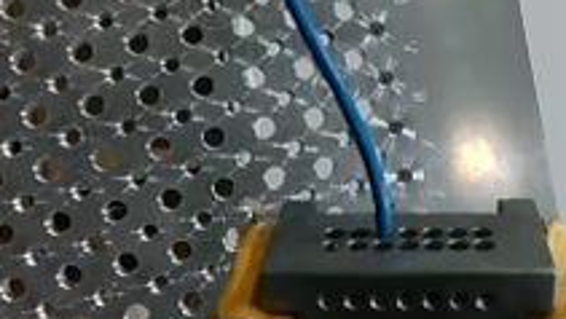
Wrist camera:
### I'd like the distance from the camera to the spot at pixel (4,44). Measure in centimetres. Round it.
About 31 centimetres.

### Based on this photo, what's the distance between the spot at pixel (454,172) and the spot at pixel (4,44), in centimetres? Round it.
About 18 centimetres.

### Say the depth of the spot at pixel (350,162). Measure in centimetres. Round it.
About 32 centimetres.

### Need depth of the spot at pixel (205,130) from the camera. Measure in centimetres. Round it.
About 31 centimetres.

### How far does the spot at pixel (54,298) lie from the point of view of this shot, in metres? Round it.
About 0.31 metres.

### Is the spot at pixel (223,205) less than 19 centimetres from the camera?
No.

